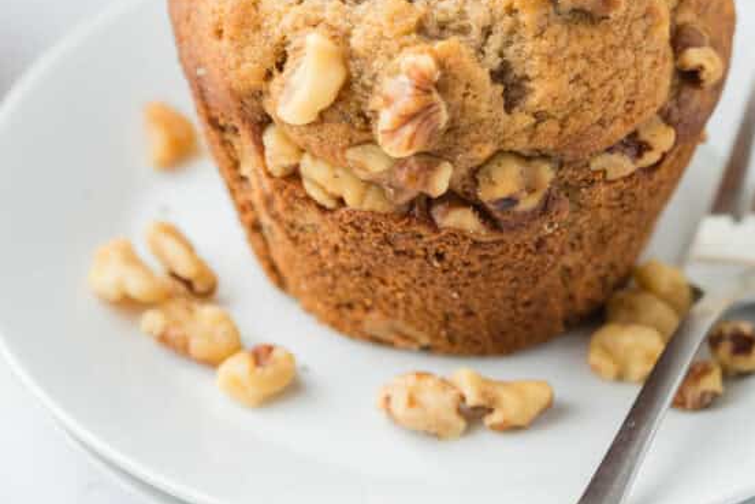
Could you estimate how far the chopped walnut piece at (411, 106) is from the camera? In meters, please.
0.339 meters
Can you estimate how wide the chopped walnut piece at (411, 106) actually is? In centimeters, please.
1.0 centimeters
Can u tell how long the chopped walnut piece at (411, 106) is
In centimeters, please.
1.5 centimeters
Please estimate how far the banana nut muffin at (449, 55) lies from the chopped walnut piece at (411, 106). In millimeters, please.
11 millimeters
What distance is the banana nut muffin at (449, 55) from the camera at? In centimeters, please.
34.5 centimeters
